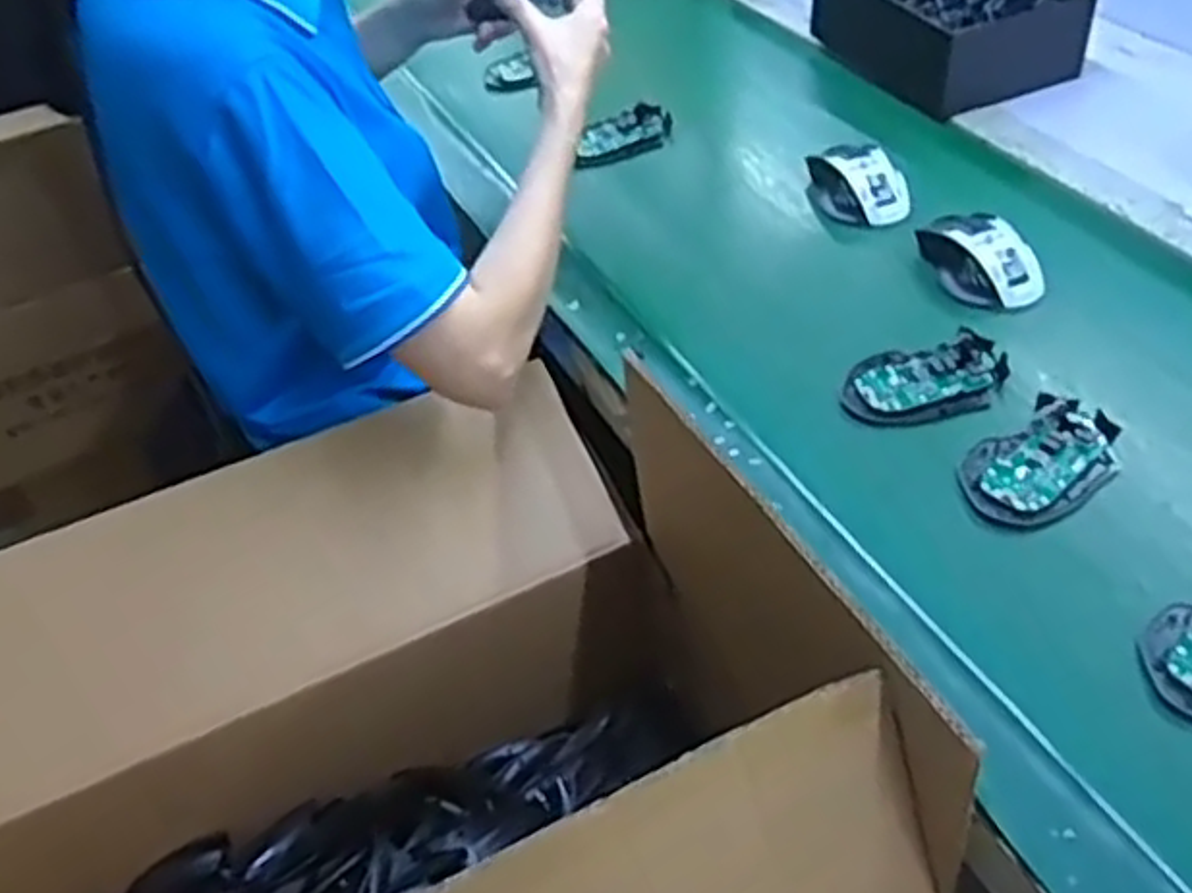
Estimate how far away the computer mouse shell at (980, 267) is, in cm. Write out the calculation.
Edge pixels: (920, 257), (1037, 257)
Actual size ≈ 9.0 cm
Apparent size = 1037 - 920 = 117 px
Focal length ≈ 1110 px
Distance from the camera = focal length × actual size / apparent size = 1110 × 9.0 / 117 = 85.4 cm
